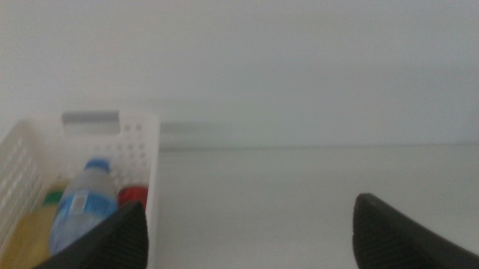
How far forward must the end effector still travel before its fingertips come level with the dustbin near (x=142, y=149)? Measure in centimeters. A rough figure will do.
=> 36
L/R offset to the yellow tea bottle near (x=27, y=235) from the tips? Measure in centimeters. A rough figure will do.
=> 27 left
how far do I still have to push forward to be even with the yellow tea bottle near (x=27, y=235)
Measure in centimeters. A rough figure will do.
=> 26
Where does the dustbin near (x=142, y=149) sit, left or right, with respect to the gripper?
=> left
